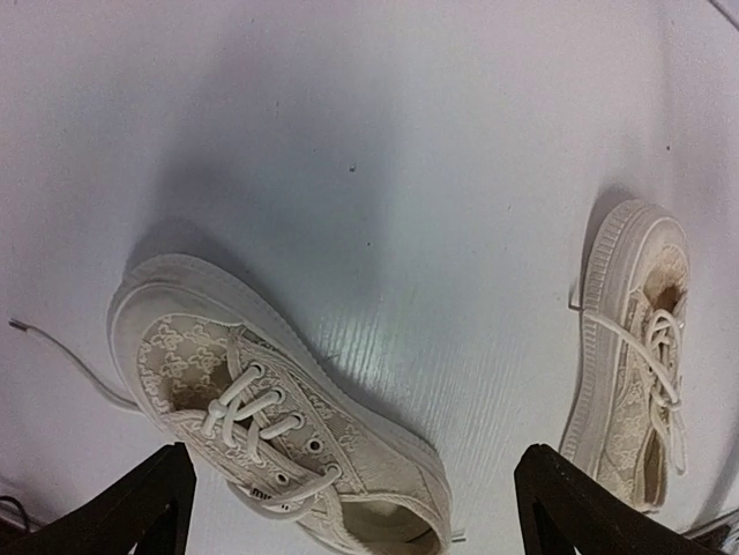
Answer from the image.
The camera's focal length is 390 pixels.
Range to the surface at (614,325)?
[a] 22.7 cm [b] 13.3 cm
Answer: [a] 22.7 cm
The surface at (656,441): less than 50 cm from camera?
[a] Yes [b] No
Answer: [a] Yes
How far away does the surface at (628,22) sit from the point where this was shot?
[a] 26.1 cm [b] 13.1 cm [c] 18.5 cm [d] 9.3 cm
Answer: [a] 26.1 cm
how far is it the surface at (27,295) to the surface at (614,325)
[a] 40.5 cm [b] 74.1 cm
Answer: [a] 40.5 cm
